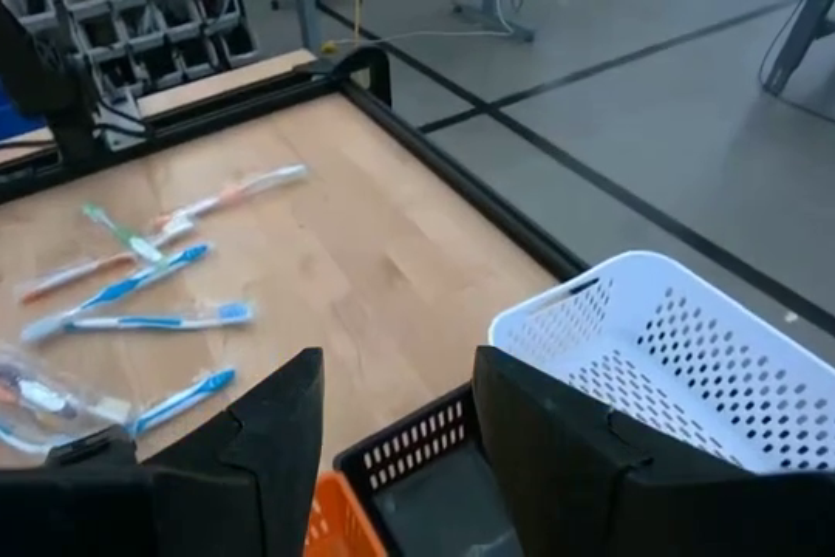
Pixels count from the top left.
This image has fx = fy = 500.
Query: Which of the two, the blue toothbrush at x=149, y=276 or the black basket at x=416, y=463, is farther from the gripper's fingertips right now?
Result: blue toothbrush
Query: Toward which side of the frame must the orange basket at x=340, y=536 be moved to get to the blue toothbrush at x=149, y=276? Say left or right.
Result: left
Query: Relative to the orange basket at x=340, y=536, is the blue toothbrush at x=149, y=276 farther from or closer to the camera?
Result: farther
